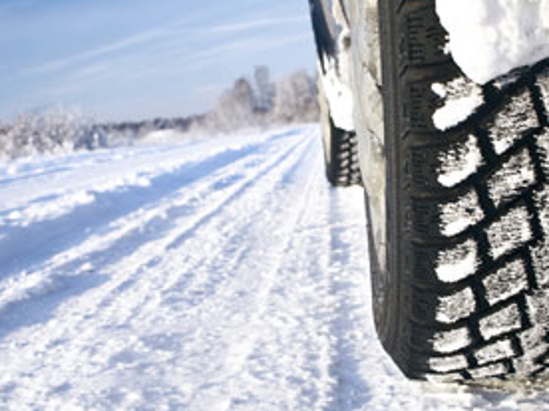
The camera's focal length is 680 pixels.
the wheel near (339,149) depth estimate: 3.35 m
